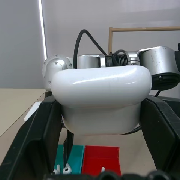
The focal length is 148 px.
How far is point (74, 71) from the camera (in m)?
0.08
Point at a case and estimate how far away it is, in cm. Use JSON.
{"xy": [100, 94], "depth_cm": 7.5}
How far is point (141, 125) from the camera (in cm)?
9.2
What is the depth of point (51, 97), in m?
0.09
